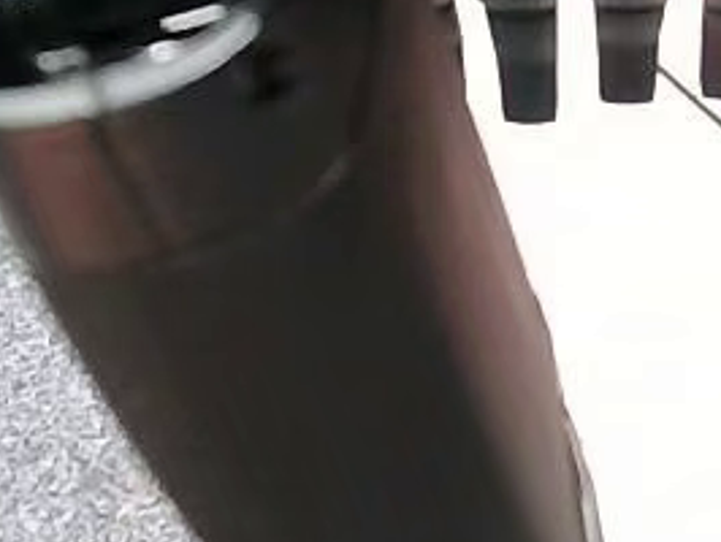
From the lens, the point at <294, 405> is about 68 millimeters away.
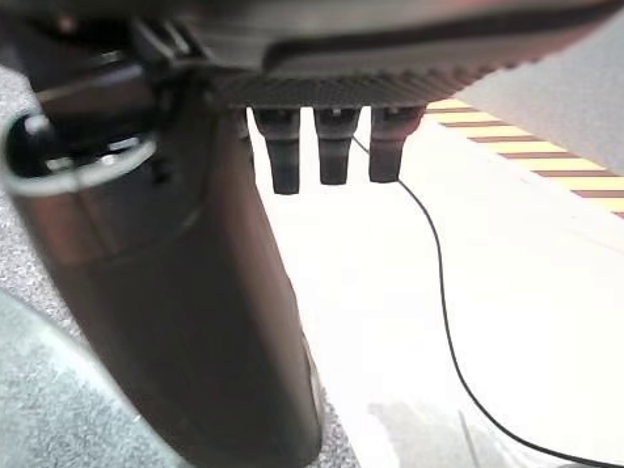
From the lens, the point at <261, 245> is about 80 millimeters away.
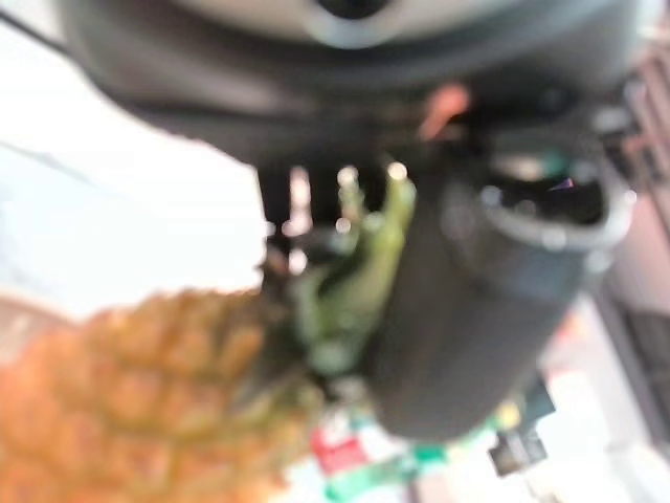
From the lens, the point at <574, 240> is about 41 millimeters away.
